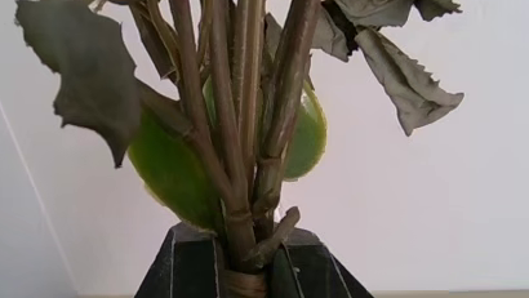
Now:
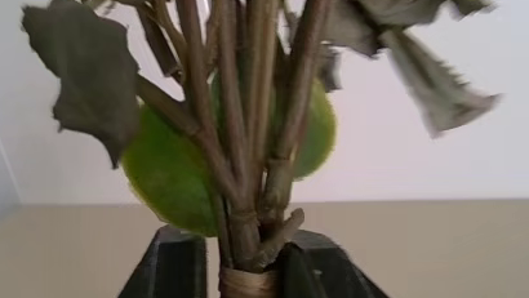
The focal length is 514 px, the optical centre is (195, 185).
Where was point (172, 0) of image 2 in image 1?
on the gripper
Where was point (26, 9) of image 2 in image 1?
on the gripper
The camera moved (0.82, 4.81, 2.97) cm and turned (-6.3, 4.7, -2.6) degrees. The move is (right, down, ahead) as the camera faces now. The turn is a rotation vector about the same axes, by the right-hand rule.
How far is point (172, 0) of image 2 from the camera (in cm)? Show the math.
In image 1: it moves with the camera, so can't triangulate
Depth ≈ 8.7 cm
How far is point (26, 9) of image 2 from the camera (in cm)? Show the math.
In image 1: it moves with the camera, so can't triangulate
Depth ≈ 8.1 cm
